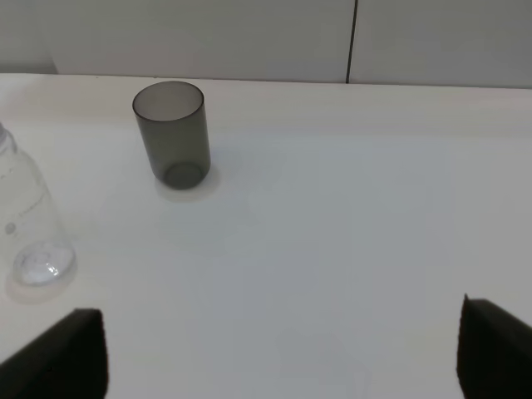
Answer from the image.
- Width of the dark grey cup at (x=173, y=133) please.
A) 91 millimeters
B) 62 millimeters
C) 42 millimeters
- B) 62 millimeters
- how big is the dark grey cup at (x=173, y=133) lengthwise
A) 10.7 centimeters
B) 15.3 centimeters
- A) 10.7 centimeters
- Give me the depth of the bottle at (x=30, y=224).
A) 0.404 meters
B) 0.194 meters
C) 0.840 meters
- A) 0.404 meters
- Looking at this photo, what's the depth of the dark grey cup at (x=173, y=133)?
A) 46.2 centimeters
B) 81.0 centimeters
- A) 46.2 centimeters
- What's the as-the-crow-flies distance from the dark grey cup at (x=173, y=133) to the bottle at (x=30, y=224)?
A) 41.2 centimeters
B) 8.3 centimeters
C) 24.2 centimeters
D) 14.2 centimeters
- D) 14.2 centimeters
